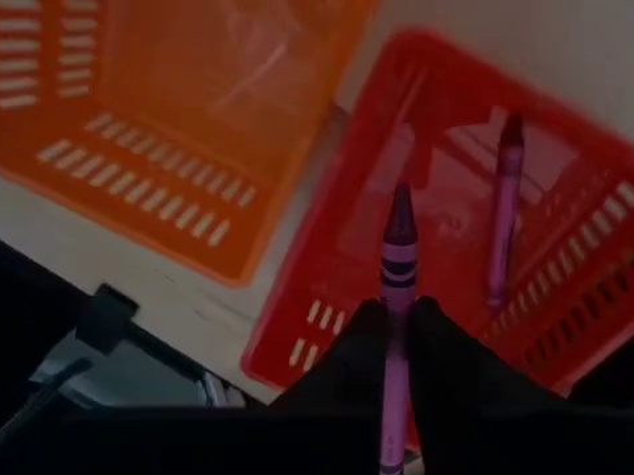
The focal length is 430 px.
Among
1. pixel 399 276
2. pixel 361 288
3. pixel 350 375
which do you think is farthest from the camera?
pixel 361 288

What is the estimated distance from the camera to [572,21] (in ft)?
0.454

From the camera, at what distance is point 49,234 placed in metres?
0.258

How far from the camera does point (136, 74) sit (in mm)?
189

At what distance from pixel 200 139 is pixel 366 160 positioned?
0.251 feet

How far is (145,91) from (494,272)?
0.173m

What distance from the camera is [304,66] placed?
0.170 metres

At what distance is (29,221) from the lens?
256 millimetres

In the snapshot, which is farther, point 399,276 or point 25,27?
point 25,27

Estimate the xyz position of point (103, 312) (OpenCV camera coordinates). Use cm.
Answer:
(-12.9, 4.5, 27.2)

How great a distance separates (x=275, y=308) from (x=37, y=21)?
13.1 cm

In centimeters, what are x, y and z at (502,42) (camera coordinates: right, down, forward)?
(6.6, -6.9, 14.7)

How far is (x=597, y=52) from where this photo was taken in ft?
0.462

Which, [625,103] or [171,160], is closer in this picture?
[625,103]

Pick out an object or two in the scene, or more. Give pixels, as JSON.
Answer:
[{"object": "thin purple crayon", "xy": [394, 276]}]

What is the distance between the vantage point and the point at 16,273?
280 millimetres

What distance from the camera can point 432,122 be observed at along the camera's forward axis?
167mm

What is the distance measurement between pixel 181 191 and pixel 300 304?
7.7 cm
